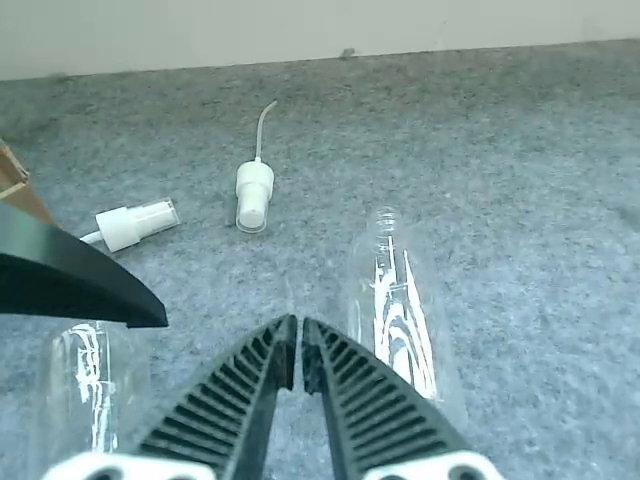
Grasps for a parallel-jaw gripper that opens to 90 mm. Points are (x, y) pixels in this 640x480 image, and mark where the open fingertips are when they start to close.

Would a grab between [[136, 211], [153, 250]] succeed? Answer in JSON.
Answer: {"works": true}

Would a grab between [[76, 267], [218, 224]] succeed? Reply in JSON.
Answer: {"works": false, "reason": "slips"}

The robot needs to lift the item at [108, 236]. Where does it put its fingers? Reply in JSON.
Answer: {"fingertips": [[74, 258], [208, 203]]}

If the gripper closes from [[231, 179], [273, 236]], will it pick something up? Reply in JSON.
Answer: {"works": true}

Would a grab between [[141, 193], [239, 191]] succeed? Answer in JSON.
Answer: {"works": false, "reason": "finger_hits_object"}

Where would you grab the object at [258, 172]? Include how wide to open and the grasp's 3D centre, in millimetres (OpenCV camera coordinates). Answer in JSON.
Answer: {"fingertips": [[220, 206], [290, 202]], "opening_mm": 42, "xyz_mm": [-45, -21, 271]}

